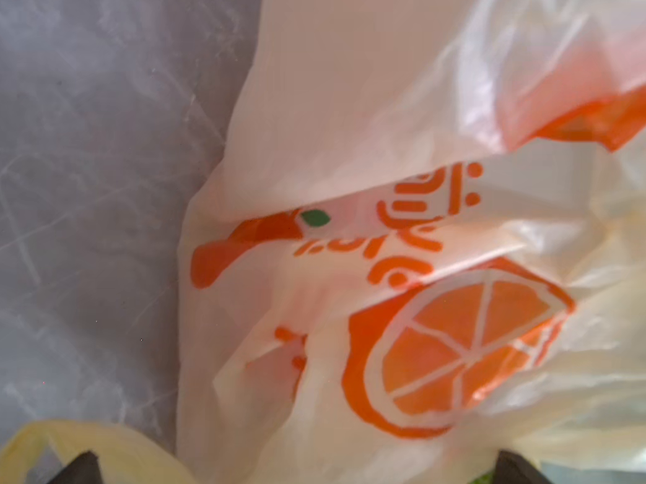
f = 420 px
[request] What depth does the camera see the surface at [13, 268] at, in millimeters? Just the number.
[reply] 156
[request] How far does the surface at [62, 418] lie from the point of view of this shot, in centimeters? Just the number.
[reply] 15.5
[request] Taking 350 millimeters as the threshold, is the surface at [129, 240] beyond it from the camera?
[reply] No
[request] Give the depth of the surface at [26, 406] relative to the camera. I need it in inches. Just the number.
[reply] 5.9
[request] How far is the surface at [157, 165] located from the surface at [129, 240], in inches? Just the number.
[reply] 1.4
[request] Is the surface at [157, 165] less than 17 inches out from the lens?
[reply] Yes
